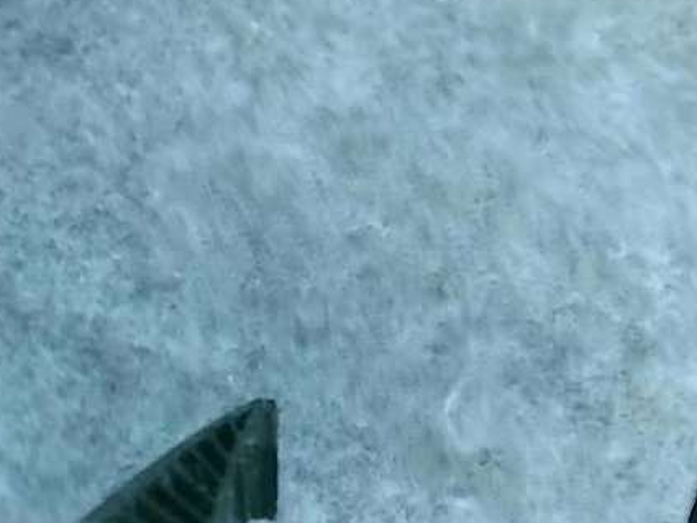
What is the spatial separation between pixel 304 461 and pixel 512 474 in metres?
0.040

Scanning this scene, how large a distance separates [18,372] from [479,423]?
0.285 feet

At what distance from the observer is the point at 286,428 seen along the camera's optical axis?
0.138 m

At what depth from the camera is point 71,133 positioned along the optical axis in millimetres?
145

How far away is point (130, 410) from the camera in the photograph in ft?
0.447

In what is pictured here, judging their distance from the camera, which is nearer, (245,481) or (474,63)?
(245,481)

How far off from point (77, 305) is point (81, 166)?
0.027 meters

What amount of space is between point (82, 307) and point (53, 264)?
0.010 m

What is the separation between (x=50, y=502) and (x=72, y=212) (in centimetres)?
5.4

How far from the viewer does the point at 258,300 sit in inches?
5.57

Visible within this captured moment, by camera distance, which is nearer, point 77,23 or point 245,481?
point 245,481

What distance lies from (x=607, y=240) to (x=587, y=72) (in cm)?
3.6

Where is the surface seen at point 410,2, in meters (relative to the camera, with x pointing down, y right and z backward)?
(-0.053, 0.013, -0.156)

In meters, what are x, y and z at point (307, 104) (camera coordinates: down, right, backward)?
(-0.031, -0.008, -0.149)

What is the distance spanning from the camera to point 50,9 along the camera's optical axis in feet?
0.491

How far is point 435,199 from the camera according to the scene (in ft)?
0.483

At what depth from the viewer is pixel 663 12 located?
161 millimetres

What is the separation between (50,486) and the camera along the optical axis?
0.133m

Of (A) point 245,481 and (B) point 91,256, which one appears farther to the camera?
(B) point 91,256

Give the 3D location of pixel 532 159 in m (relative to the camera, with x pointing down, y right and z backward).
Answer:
(-0.020, 0.037, -0.150)

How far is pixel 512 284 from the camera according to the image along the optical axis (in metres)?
0.145
